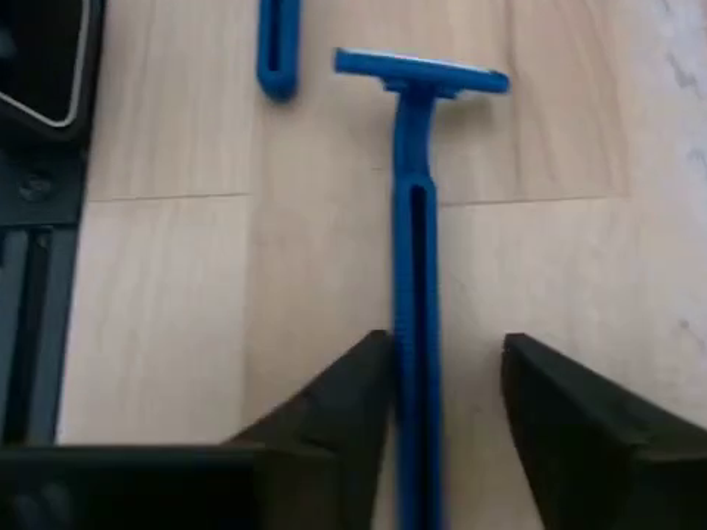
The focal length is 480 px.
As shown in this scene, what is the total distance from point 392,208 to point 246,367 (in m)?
0.04

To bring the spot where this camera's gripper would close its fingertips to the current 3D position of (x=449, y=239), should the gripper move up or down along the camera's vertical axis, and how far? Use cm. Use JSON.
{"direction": "up", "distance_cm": 2.4}

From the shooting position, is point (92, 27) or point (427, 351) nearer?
point (427, 351)

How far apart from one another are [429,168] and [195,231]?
5.0 centimetres

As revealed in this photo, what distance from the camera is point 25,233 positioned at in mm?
105

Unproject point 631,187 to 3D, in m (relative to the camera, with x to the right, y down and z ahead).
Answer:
(0.060, -0.017, 0.097)

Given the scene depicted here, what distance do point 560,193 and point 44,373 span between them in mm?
112

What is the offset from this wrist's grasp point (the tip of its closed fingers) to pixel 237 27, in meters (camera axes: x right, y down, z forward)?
(-0.046, -0.072, 0.001)

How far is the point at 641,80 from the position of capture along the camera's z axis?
100 mm

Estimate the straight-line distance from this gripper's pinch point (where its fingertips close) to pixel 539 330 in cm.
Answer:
2.4

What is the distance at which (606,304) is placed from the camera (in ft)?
0.31

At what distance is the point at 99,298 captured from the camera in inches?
3.97

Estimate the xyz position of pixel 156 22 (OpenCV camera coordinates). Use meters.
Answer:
(-0.045, -0.055, 0.113)

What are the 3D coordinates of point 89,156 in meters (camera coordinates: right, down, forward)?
(-0.056, -0.023, 0.107)

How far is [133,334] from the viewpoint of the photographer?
0.326 ft

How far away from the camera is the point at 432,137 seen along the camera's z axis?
10.0cm

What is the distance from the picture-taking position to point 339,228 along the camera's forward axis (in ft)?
0.32

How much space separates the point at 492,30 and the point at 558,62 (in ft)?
0.06

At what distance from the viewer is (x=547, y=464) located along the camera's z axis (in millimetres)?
77

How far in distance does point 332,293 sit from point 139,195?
46mm

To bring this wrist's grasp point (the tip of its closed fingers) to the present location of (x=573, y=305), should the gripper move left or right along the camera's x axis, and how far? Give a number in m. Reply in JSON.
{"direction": "right", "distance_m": 0.024}

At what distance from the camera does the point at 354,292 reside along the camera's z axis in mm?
96

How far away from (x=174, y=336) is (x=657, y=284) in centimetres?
10.0
